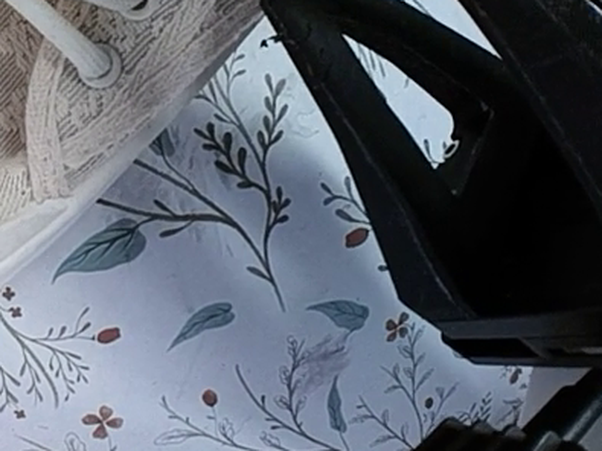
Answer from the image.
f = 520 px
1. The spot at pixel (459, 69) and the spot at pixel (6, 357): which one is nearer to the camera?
That's the spot at pixel (459, 69).
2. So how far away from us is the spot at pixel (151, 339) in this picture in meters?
The spot at pixel (151, 339) sits about 0.171 m away.
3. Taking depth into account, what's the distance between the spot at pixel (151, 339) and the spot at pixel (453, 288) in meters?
The distance is about 0.109 m.
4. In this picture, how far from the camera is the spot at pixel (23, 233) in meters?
About 0.097 m from the camera.
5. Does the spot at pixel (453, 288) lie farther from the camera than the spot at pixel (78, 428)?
no
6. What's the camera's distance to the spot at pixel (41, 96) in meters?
It's roughly 0.090 m from the lens.
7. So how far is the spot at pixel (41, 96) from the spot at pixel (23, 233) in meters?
I get 0.029 m.
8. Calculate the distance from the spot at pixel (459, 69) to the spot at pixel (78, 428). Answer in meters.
The distance is about 0.168 m.
